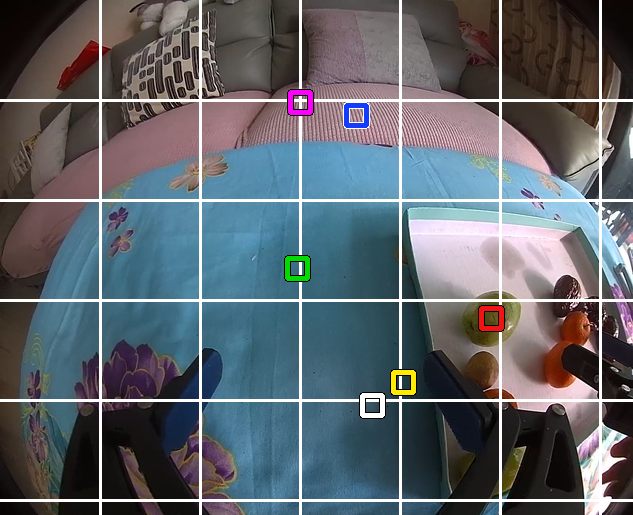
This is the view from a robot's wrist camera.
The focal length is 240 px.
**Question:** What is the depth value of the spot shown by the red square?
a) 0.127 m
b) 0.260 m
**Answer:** a

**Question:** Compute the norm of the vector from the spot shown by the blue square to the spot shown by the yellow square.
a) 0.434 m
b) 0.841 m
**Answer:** a

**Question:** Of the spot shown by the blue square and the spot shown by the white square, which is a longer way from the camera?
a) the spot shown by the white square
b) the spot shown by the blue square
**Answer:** b

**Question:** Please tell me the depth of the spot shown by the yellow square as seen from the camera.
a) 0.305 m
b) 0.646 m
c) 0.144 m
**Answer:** c

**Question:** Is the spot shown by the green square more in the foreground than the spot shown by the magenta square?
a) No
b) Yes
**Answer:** b

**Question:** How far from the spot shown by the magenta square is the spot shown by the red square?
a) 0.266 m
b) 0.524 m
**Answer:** b

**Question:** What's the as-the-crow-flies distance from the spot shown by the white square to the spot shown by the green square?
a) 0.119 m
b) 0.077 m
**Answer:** a

